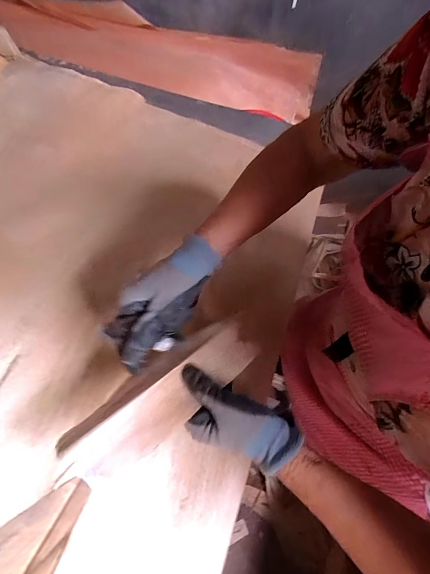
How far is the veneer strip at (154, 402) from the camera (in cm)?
32.2
